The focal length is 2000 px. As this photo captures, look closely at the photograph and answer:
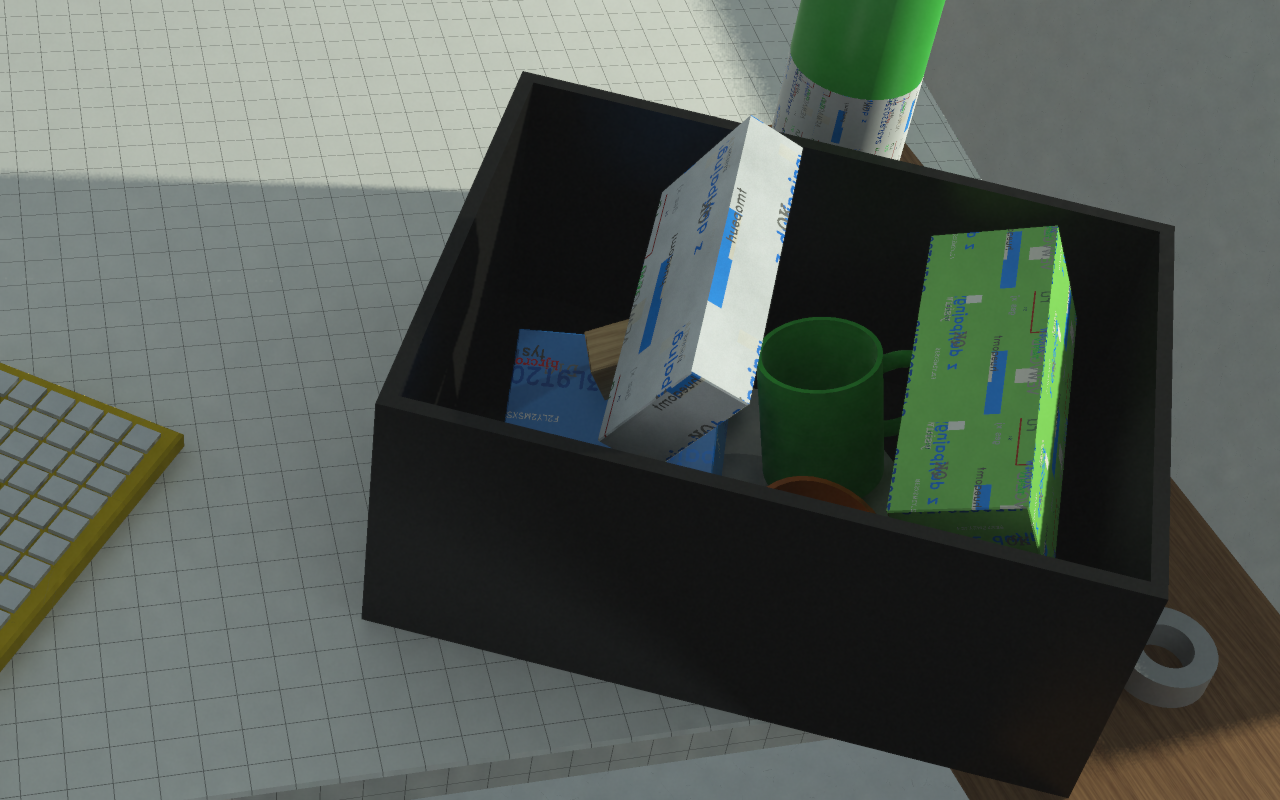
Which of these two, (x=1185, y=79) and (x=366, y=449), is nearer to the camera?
(x=366, y=449)

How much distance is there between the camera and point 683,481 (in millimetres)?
987

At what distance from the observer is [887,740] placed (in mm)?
1090

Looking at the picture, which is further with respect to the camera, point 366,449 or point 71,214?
point 71,214

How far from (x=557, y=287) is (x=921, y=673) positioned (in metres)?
0.39

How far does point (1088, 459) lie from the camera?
1233mm

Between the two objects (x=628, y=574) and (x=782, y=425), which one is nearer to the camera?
(x=628, y=574)

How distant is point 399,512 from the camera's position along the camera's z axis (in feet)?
3.43

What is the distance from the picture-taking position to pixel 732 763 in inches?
88.21

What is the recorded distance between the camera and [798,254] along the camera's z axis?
1.25 m

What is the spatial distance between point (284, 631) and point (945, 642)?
0.36 m

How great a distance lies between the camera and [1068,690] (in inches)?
40.66

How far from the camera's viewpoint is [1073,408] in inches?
50.71

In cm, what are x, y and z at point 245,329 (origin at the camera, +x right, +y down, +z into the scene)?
(-24.9, -4.4, 126.4)

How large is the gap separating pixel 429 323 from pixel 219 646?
8.47 inches

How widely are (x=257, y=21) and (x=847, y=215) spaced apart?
0.53m

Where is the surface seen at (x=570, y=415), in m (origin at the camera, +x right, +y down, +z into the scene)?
(-0.039, 0.009, 1.121)
